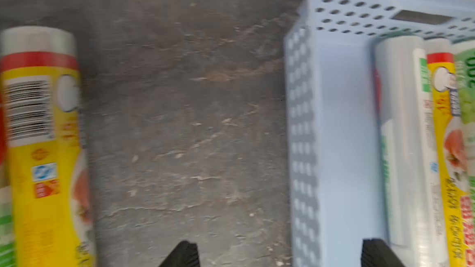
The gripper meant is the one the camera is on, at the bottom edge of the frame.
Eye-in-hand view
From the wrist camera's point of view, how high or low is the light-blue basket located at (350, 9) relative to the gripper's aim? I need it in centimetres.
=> 5.1 cm up
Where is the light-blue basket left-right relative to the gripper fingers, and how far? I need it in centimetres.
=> 6.3 cm right
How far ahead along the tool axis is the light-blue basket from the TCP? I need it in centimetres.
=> approx. 17.7 cm
